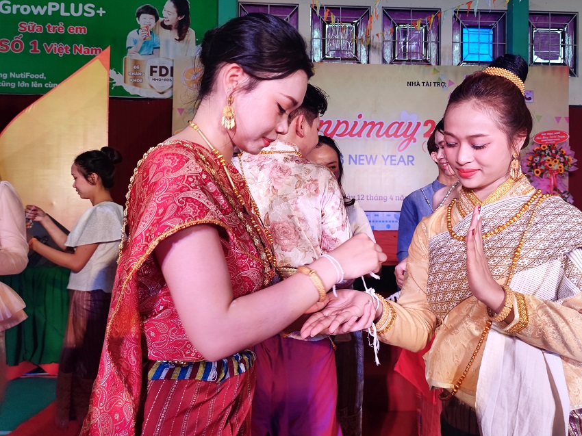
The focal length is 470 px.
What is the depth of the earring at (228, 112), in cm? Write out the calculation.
Edges: (228, 94), (228, 129)
True size: about 5.8 cm
Apparent size = 129 - 94 = 35 px
Depth = focal length * true size / apparent size = 470 * 5.8 / 35 = 77.9 cm
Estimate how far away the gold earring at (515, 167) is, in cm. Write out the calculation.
Edges: (514, 151), (516, 180)
True size: about 5.8 cm
Apparent size = sqrt((516 - 514)^2 + (180 - 151)^2) = 29 px
Depth = focal length * true size / apparent size = 470 * 5.8 / 29 = 94.0 cm
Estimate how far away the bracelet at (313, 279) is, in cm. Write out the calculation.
Edges: (299, 266), (324, 300)
True size: about 6.7 cm
Apparent size = sqrt((324 - 299)^2 + (300 - 266)^2) = 42 px
Depth = focal length * true size / apparent size = 470 * 6.7 / 42 = 75.0 cm
